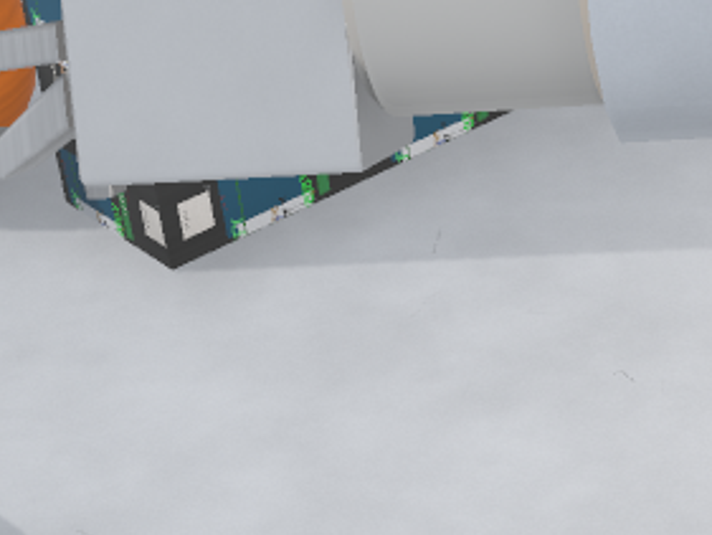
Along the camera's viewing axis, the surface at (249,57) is 56.0 cm out.
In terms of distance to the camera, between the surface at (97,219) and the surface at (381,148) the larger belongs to the surface at (97,219).
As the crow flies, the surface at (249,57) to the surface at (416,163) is 24.0 cm.
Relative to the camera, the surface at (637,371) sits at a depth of 68.7 cm.
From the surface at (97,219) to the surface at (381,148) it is 23.0 cm.
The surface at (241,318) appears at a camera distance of 73.6 cm.
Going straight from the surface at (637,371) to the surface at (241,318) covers 11.1 cm.
